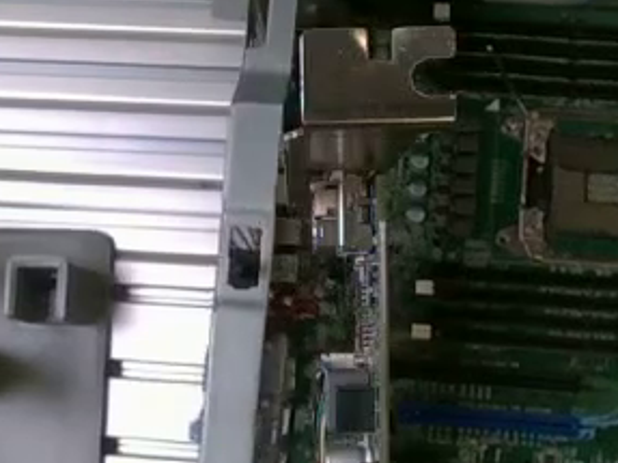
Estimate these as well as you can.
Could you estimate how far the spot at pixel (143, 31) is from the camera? Roughly 18.0 in.
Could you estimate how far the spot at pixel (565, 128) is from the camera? Roughly 16.8 in.
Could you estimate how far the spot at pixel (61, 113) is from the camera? Roughly 17.7 in.
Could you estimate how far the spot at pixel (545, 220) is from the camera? Roughly 16.4 in.
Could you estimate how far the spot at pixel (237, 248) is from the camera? Roughly 10.4 in.
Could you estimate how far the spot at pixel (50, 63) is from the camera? Roughly 18.1 in.
